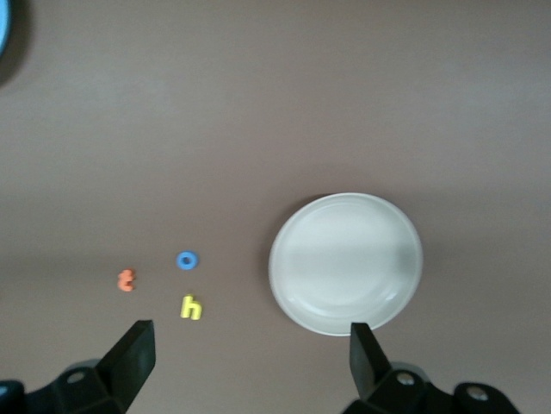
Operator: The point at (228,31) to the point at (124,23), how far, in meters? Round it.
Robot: About 0.12m.
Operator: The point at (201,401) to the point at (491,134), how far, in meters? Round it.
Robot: About 0.56m.
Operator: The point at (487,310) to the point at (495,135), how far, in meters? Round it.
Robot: About 0.25m.
